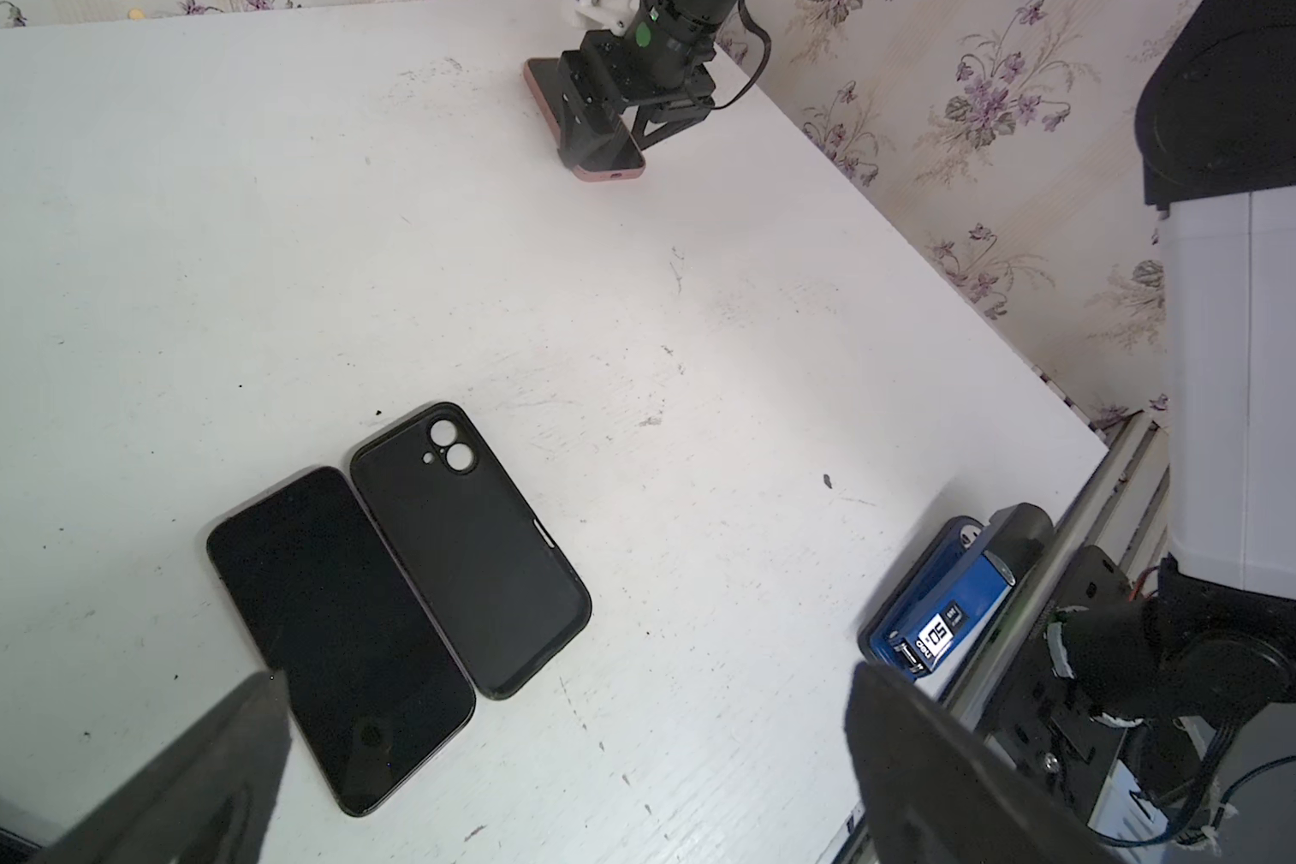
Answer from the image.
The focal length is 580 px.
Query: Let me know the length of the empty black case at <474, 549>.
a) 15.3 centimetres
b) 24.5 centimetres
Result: a)
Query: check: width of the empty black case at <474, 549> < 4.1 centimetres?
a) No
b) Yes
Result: a)
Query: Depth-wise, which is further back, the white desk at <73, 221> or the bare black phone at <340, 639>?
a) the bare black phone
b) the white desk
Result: b)
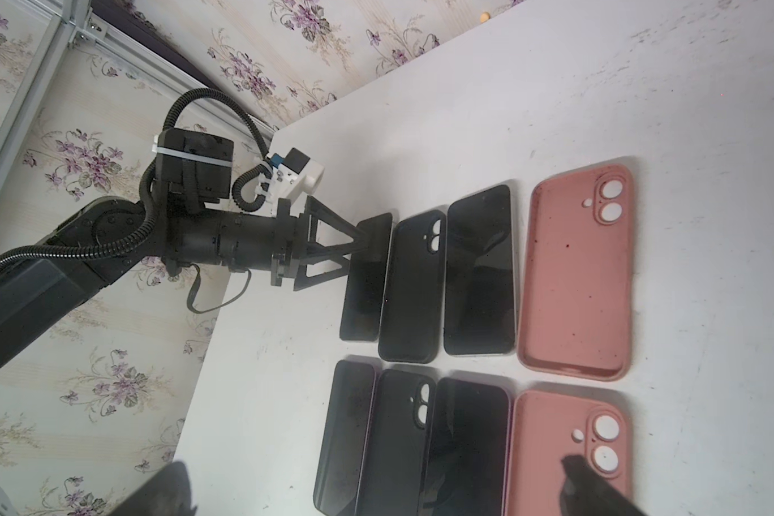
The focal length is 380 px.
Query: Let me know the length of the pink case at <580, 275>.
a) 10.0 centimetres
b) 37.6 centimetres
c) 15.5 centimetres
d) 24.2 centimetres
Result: c)
